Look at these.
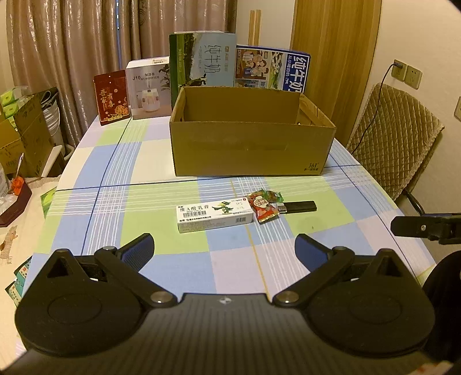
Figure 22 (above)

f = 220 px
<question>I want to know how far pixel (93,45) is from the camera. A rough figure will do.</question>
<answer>~1.07 m.</answer>
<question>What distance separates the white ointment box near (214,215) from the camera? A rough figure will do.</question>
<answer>~0.35 m.</answer>
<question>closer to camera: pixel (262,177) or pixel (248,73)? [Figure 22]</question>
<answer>Pixel (262,177).</answer>
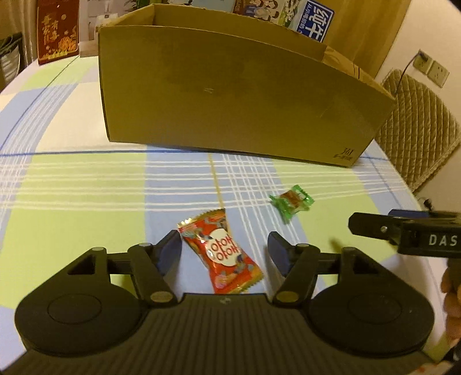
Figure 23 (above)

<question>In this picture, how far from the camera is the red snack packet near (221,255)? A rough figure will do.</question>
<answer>~0.14 m.</answer>
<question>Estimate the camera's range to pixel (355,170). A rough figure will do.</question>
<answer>~0.30 m.</answer>
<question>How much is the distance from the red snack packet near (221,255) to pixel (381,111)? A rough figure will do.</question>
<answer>~0.25 m.</answer>
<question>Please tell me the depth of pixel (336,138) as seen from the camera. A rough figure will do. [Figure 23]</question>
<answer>~0.24 m.</answer>
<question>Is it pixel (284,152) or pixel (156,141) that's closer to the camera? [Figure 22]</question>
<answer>Pixel (284,152).</answer>
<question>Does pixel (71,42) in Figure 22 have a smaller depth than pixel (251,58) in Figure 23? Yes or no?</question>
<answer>No.</answer>
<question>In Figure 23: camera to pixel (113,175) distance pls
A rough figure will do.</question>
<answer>~0.19 m.</answer>
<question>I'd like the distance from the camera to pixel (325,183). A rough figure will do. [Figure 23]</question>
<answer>~0.26 m.</answer>
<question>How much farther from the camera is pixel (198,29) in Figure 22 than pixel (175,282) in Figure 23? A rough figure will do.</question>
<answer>1.09 m.</answer>
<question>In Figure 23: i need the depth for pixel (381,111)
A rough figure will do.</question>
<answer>~0.20 m.</answer>
